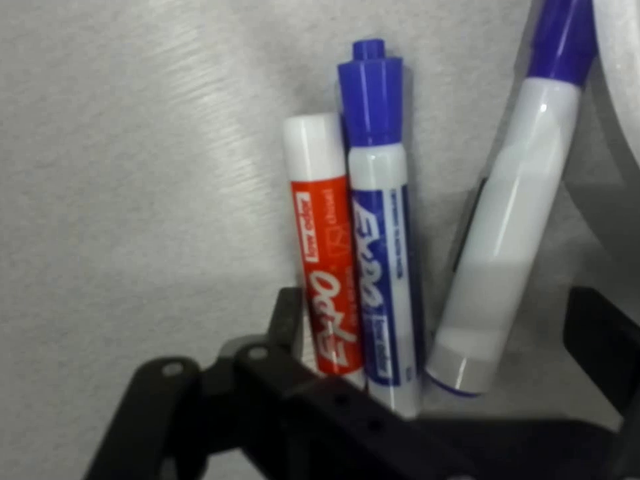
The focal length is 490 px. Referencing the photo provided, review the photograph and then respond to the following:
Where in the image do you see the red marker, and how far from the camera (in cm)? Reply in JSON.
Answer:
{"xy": [325, 266], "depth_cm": 14.7}

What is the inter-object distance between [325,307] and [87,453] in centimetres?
13.6

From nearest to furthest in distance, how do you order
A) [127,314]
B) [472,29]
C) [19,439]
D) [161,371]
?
[161,371] → [472,29] → [127,314] → [19,439]

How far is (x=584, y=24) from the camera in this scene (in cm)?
12.0

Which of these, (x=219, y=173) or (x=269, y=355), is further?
(x=219, y=173)

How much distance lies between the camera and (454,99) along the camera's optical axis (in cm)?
14.5

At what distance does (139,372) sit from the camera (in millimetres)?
109

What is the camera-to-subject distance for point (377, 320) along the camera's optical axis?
151 millimetres

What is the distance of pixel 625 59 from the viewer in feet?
0.364

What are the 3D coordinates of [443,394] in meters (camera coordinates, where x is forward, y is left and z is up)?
(0.176, -0.045, -0.056)

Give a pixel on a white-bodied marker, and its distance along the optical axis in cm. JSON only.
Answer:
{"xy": [512, 201], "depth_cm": 13.5}

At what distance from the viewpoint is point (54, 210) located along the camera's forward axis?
178 mm

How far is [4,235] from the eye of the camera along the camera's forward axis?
0.185m

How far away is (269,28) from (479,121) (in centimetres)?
6.9

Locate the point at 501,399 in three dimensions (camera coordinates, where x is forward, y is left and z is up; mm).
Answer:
(172, -65, -57)

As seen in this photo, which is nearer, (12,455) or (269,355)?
(269,355)

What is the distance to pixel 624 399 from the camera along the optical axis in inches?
4.95

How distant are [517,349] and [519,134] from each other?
0.075m

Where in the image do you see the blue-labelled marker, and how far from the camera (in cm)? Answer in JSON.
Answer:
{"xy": [381, 266], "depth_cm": 14.5}
